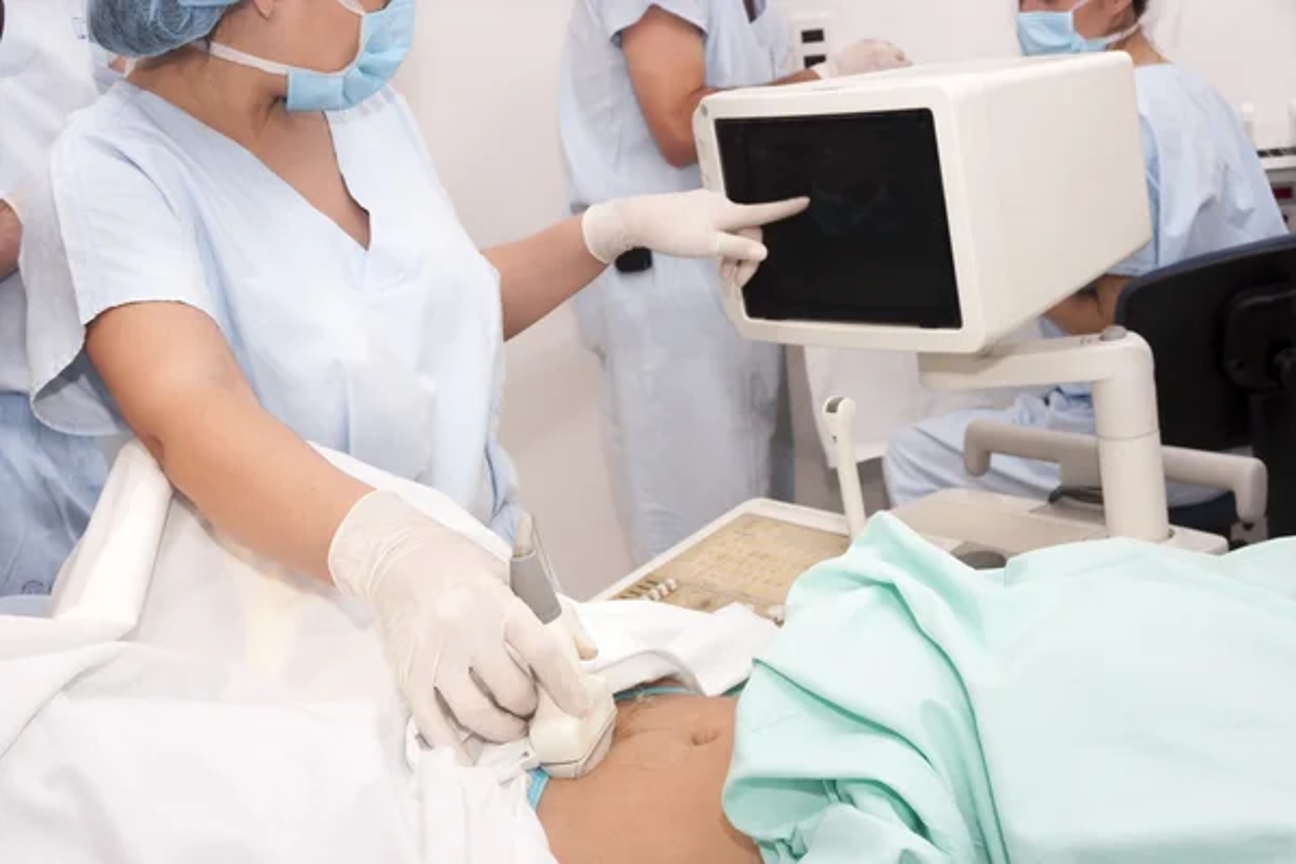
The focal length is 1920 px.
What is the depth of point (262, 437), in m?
1.849
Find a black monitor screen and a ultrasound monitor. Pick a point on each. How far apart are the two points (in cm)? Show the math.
Black monitor screen: at (847, 219), depth ≈ 201.5 cm
Ultrasound monitor: at (929, 199), depth ≈ 191.3 cm
Gap in the image plane ≈ 7.1 cm
Depth gap = 201.5 - 191.3 = 10.2 cm
Straight-line distance = sqrt(gap in the image plane^2 + depth gap^2) = sqrt(7.1^2 + 10.2^2) = 12.4 cm
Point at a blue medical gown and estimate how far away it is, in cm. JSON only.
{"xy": [279, 288], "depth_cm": 204.9}
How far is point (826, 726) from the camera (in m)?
1.580
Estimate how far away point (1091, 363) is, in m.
2.008
